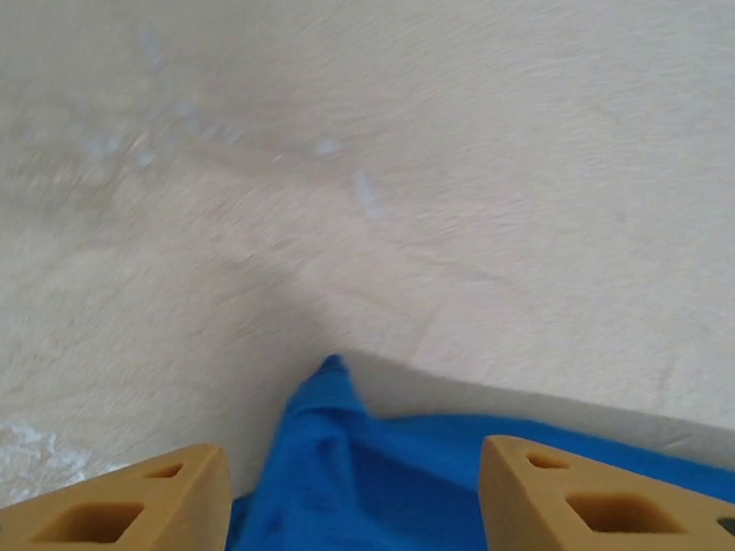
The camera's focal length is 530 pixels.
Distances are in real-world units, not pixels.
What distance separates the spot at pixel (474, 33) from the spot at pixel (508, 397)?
105 millimetres
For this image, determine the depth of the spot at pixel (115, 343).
138 millimetres
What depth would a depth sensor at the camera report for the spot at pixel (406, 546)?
150 millimetres
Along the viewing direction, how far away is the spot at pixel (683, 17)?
153 millimetres
